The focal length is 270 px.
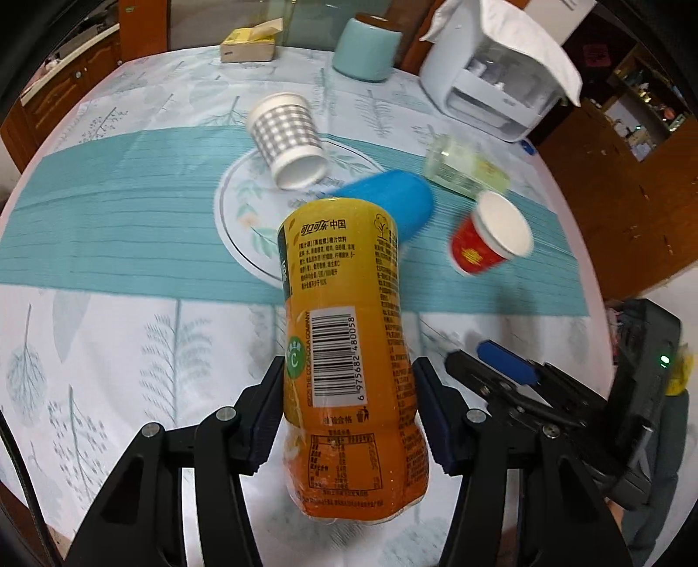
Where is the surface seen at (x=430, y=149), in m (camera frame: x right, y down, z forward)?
(0.113, -0.197, 0.312)

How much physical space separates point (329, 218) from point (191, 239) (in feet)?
0.554

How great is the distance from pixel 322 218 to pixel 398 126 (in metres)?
0.350

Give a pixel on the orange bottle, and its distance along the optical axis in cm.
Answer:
(349, 348), 8.7 cm

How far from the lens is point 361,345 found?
0.087 meters

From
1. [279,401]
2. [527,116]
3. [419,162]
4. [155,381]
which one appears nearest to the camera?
[279,401]

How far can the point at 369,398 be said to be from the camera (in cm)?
8.2

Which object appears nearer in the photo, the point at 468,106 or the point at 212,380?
the point at 212,380

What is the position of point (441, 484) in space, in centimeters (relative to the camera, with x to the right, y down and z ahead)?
(8.6, 17.1, 18.9)

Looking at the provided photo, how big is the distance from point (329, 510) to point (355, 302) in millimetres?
75

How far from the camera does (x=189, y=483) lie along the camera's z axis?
0.138 m

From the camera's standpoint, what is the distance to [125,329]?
0.162 m

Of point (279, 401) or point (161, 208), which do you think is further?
point (161, 208)

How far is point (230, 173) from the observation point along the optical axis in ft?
0.776

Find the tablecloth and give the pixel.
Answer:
(108, 348)

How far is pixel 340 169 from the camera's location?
0.906 feet

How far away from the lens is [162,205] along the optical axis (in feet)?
0.672

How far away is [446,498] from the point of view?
184mm

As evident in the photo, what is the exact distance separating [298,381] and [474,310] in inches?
9.09
